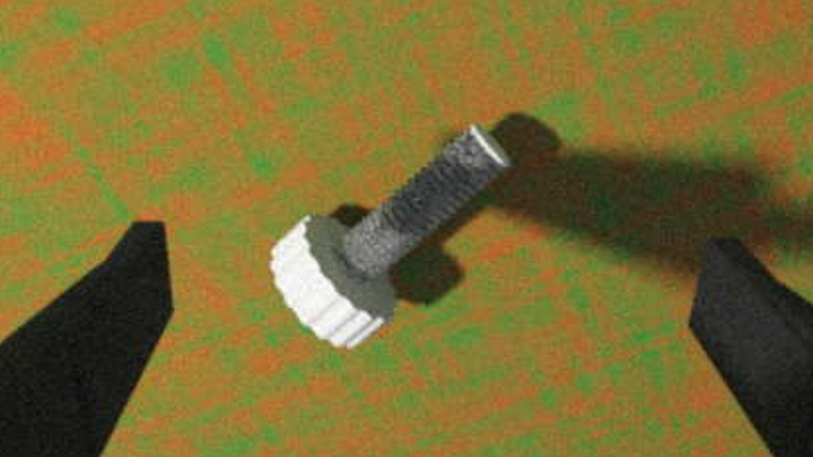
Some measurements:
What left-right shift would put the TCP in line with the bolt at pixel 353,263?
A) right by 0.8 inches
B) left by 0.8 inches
B
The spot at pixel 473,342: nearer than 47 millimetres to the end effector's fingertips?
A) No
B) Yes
A
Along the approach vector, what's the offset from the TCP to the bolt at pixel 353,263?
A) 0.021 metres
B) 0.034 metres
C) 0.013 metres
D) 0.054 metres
D
